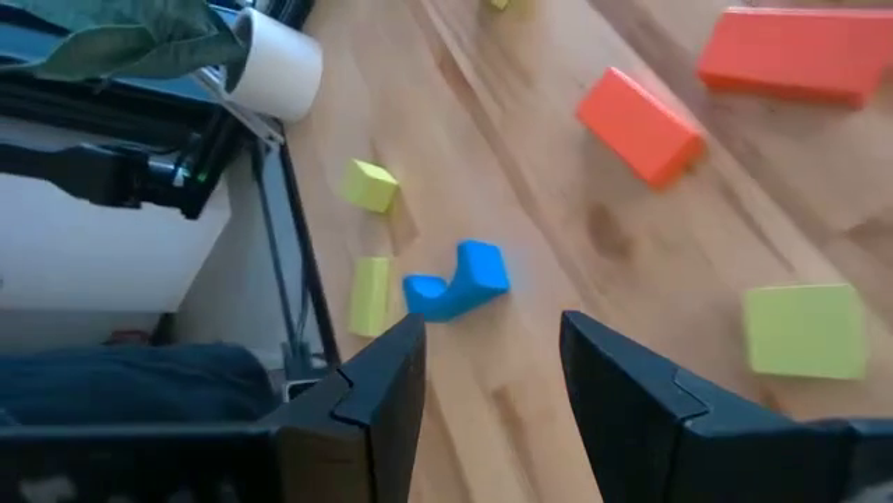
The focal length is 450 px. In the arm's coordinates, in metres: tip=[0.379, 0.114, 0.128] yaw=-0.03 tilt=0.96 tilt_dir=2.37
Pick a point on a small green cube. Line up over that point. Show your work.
Small green cube: at (804, 329)
Where the gripper would land: (699, 342)
Gap right in the picture ≈ 0.039 m
Gap up in the picture ≈ 0.004 m
Picture right, in the arm's axes = (cos(yaw), sin(yaw)) = (cos(-0.03), sin(-0.03)) = (1.000, -0.030)
Picture up, in the arm's axes = (-sin(yaw), cos(yaw)) = (0.030, 1.000)
Move = gap right * picture right + gap up * picture up = 0.039 * (1.000, -0.030) + 0.004 * (0.030, 1.000) = (0.039, 0.003) m
New position = tip + move = (0.379, 0.114) + (0.039, 0.003) = (0.418, 0.117) m
Distance to move = sqrt(0.039^2 + 0.003^2) = 0.039 m
Lined up already (within 0.02 m)? 0.039 >= 0.02, so no
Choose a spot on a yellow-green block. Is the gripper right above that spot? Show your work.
Yellow-green block: at (370, 183)
Where the gripper would land: (699, 342)
Gap right in the picture ≈ -0.212 m
Gap up in the picture ≈ 0.125 m
Picture right, in the arm's axes = (cos(yaw), sin(yaw)) = (cos(-0.03), sin(-0.03)) = (1.000, -0.030)
Picture up, in the arm's axes = (-sin(yaw), cos(yaw)) = (0.030, 1.000)
Move = gap right * picture right + gap up * picture up = -0.212 * (1.000, -0.030) + 0.125 * (0.030, 1.000) = (-0.208, 0.131) m
New position = tip + move = (0.379, 0.114) + (-0.208, 0.131) = (0.171, 0.245) m
Distance to move = sqrt((-0.208)^2 + 0.131^2) = 0.246 m
Lined up (within 0.02 m)? 0.246 >= 0.02, so no
